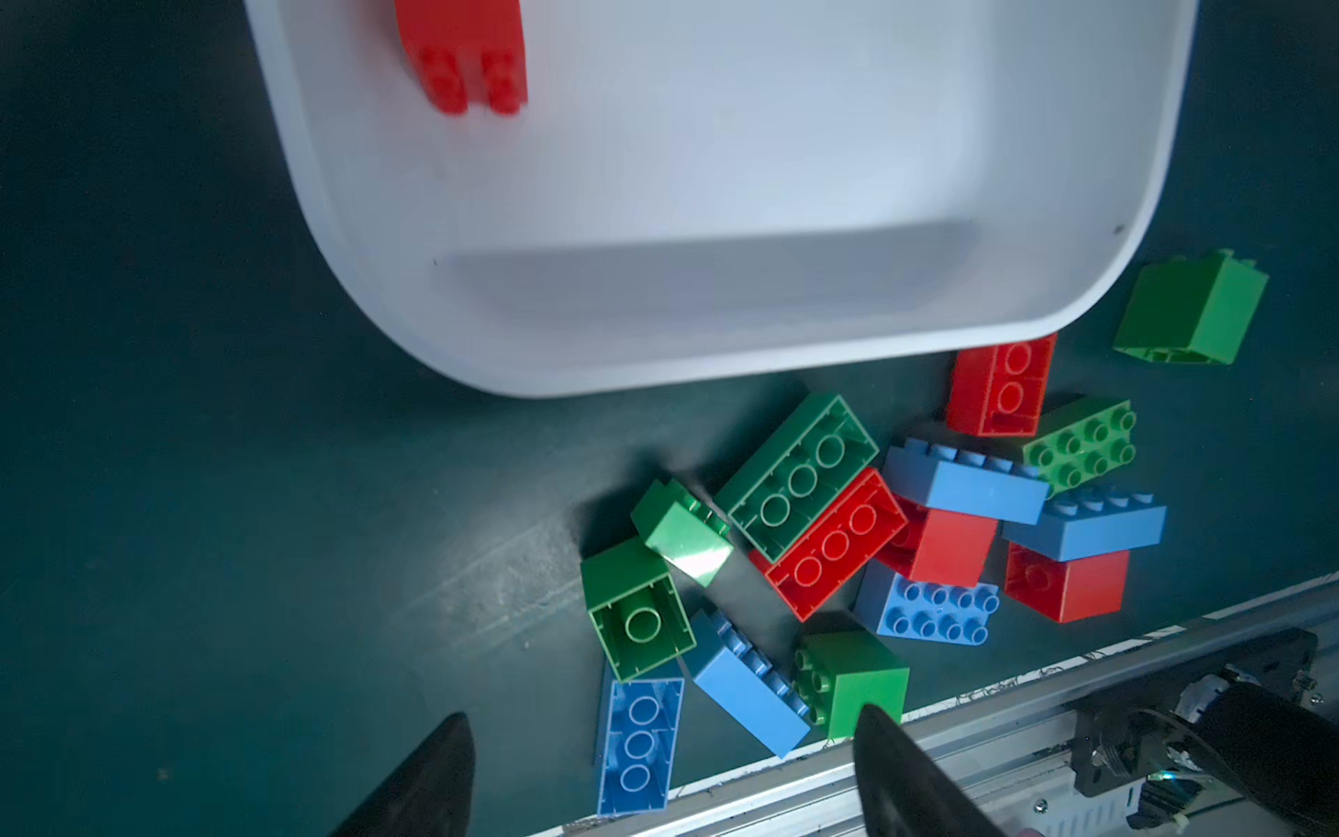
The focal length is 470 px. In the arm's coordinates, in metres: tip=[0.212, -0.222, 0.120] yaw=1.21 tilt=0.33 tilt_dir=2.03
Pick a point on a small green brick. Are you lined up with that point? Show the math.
Small green brick: pixel (681, 530)
Where the gripper would land: (595, 525)
Error right in the image ≈ 0.029 m
Error up in the image ≈ 0.006 m
Image right, in the arm's axes = (cos(yaw), sin(yaw)) = (cos(1.21), sin(1.21)) = (0.353, 0.936)
Image up, in the arm's axes = (-sin(yaw), cos(yaw)) = (-0.936, 0.353)
Move = error right × image right + error up × image up = 0.029 × (0.353, 0.936) + 0.006 × (-0.936, 0.353) = (0.005, 0.029) m
New position = tip + move = (0.212, -0.222) + (0.005, 0.029) = (0.217, -0.193) m
Distance to move = √(0.005² + 0.029²) = 0.029 m
Lined up (within 0.02 m)? 0.029 ≥ 0.02, so no
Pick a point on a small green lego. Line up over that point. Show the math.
Small green lego: pixel (1081, 446)
Where the gripper would land: (595, 525)
Error right in the image ≈ 0.227 m
Error up in the image ≈ 0.027 m
Image right, in the arm's axes = (cos(yaw), sin(yaw)) = (cos(1.21), sin(1.21)) = (0.353, 0.936)
Image up, in the arm's axes = (-sin(yaw), cos(yaw)) = (-0.936, 0.353)
Move = error right × image right + error up × image up = 0.227 × (0.353, 0.936) + 0.027 × (-0.936, 0.353) = (0.055, 0.222) m
New position = tip + move = (0.212, -0.222) + (0.055, 0.222) = (0.267, 0.000) m
Distance to move = √(0.055² + 0.222²) = 0.229 m
Lined up to begin with (within 0.02 m)? 0.229 ≥ 0.02, so no
